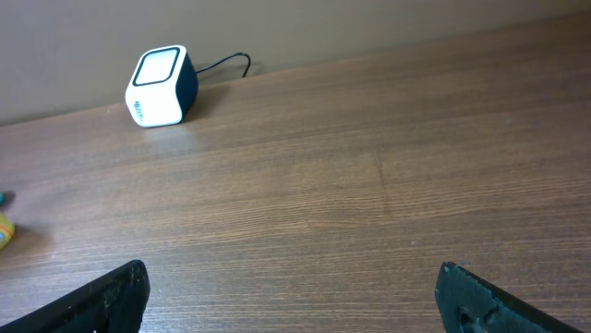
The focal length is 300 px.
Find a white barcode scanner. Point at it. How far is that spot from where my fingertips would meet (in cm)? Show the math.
Where the fingertips would meet: at (292, 275), depth ≈ 9.5 cm
White barcode scanner: at (161, 92), depth ≈ 45.2 cm
Ahead = object depth - fingertip depth = 45.2 - 9.5 = 35.7 cm
Right of the fingertips ≈ -19.9 cm
Down from the fingertips ≈ -14.5 cm
Total distance = √(ahead² + right² + down²) = √(35.7² + (-19.9)² + (-14.5)²) = 43.4 cm
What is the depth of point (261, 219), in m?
0.289
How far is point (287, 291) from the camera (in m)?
0.228
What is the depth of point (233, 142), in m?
0.406
